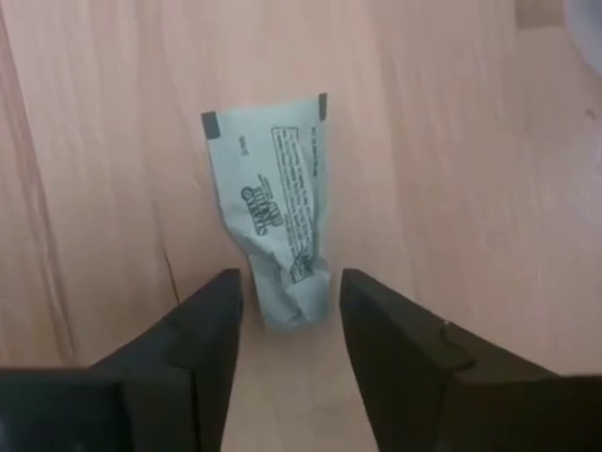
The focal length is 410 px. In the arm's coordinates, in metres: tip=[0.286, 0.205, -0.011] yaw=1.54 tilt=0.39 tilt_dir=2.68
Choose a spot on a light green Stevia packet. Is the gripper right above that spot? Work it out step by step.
Light green Stevia packet: pixel (266, 138)
Where the gripper would land: (288, 294)
Gap right in the image ≈ -0.008 m
Gap up in the image ≈ 0.040 m
Image right, in the arm's axes = (cos(yaw), sin(yaw)) = (cos(1.54), sin(1.54)) = (0.031, 1.000)
Image up, in the arm's axes = (-sin(yaw), cos(yaw)) = (-1.000, 0.031)
Move = gap right * image right + gap up * image up = -0.008 * (0.031, 1.000) + 0.040 * (-1.000, 0.031) = (-0.040, -0.007) m
Target = tip + move = (0.286, 0.205) + (-0.040, -0.007) = (0.246, 0.198) m
Length of the move = sqrt((-0.040)^2 + (-0.007)^2) = 0.041 m
Lined up (within 0.02 m)? 0.041 >= 0.02, so no
